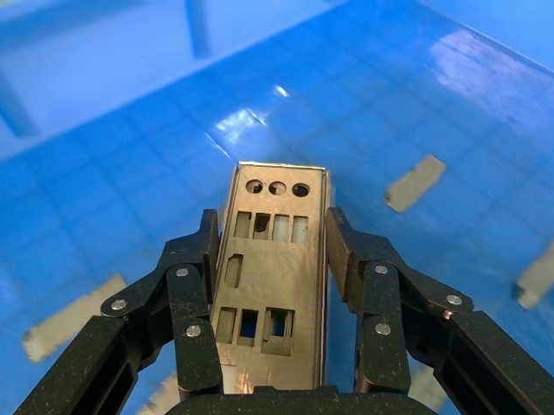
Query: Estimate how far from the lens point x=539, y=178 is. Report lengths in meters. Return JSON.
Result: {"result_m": 0.212}
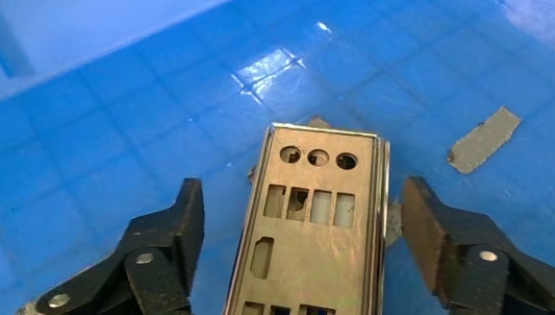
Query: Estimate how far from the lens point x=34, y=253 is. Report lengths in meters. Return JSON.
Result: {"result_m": 0.166}
